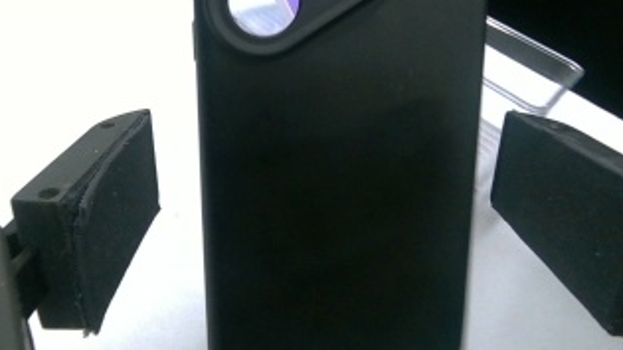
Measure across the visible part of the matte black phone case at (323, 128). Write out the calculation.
Real size ≈ 7.3 cm
Opposite edges: (200, 128), (475, 128)
Apparent size = 475 − 200 = 275 px
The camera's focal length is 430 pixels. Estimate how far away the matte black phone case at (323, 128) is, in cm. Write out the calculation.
Distance from the camera = focal length × real size / apparent size = 430 × 7.3 / 275 = 11.4 cm
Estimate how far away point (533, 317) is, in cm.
22.0
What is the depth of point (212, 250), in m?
0.11
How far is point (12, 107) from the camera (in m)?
0.25
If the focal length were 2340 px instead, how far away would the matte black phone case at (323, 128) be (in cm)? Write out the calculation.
Distance from the camera = focal length × real size / apparent size = 2340 × 7.3 / 275 = 62.1 cm
